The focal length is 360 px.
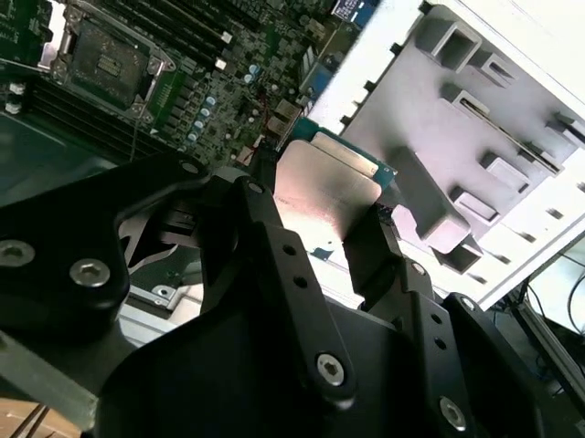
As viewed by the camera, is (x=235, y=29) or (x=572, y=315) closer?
(x=235, y=29)

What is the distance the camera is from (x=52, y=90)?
33.1cm

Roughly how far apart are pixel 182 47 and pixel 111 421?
0.325 meters

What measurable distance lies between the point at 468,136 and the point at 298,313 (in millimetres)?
364

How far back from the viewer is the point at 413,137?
1.216 feet

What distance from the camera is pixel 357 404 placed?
0.211 feet

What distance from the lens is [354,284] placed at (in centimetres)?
13.8

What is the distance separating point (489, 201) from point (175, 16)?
369 mm

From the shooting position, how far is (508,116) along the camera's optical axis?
358 mm

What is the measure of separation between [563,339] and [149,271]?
202.3 cm

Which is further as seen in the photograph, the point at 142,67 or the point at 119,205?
the point at 142,67

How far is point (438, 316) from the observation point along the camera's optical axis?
9.4 centimetres

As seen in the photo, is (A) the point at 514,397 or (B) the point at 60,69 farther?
(B) the point at 60,69

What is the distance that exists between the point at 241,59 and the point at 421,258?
0.317 m

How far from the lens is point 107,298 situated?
6.1cm

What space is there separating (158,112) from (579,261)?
1.577 m

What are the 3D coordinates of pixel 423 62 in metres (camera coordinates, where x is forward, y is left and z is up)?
(0.334, -0.123, 0.144)

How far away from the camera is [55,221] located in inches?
2.75

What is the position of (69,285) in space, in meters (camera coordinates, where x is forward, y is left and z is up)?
(0.060, 0.037, -0.011)

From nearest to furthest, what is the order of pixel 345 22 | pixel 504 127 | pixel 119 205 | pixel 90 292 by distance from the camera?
pixel 90 292 < pixel 119 205 < pixel 345 22 < pixel 504 127

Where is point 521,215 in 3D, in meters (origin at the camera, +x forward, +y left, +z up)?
(0.426, -0.273, 0.002)

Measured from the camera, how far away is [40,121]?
347 millimetres

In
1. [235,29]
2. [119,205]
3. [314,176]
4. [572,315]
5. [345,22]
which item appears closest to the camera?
[119,205]
